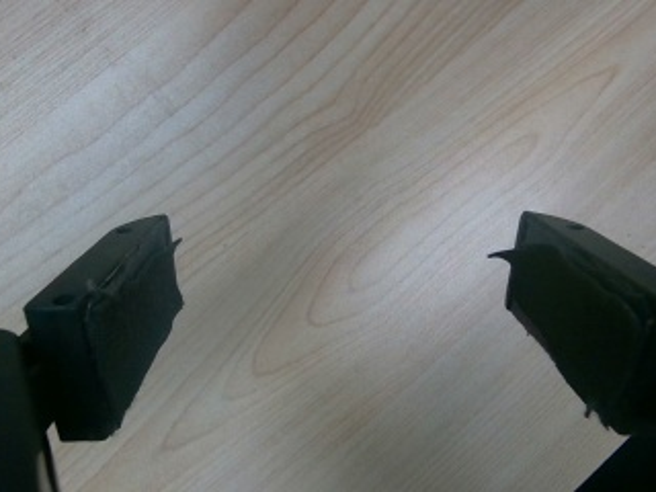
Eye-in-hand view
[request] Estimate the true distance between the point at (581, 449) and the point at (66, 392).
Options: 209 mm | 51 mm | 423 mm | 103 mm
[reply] 209 mm
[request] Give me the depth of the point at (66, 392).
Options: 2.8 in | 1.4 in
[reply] 2.8 in
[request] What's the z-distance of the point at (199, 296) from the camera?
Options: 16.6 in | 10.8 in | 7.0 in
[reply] 7.0 in
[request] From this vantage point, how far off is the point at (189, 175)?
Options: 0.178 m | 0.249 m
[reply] 0.178 m
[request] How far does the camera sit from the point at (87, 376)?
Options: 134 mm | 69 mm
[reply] 69 mm
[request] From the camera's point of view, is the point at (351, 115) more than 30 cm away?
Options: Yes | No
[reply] No
